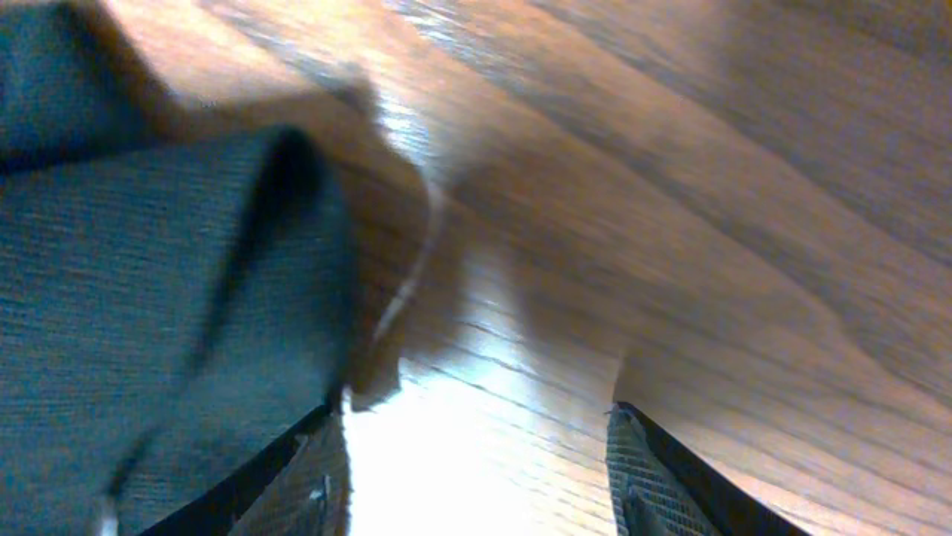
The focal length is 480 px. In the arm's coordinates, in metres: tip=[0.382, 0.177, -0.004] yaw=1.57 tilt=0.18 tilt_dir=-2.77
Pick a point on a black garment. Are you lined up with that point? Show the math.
Black garment: pixel (176, 259)
Where the gripper would land: (473, 422)
Gap right in the picture ≈ -0.050 m
Gap up in the picture ≈ 0.038 m
Picture right, in the arm's axes = (cos(yaw), sin(yaw)) = (cos(1.57), sin(1.57)) = (0.001, 1.000)
Picture up, in the arm's axes = (-sin(yaw), cos(yaw)) = (-1.000, 0.001)
Move = gap right × picture right + gap up × picture up = -0.050 × (0.001, 1.000) + 0.038 × (-1.000, 0.001) = (-0.038, -0.050) m
Goal = tip + move = (0.382, 0.177) + (-0.038, -0.050) = (0.344, 0.127) m
Length of the move = √((-0.038)² + (-0.050)²) = 0.063 m
Lined up (within 0.02 m)? 0.063 ≥ 0.02, so no
